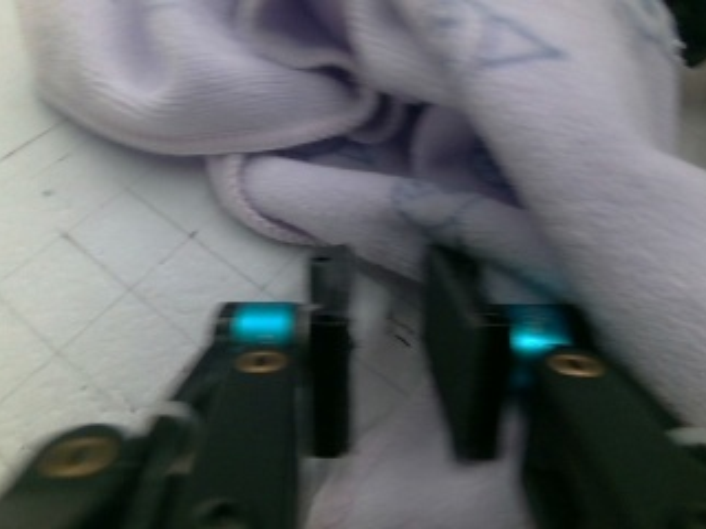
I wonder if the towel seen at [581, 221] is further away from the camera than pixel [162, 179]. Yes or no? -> No
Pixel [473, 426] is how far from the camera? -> 0.077 m, roughly.
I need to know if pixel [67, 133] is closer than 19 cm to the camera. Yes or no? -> Yes
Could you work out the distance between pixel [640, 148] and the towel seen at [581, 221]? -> Around 0.014 m.
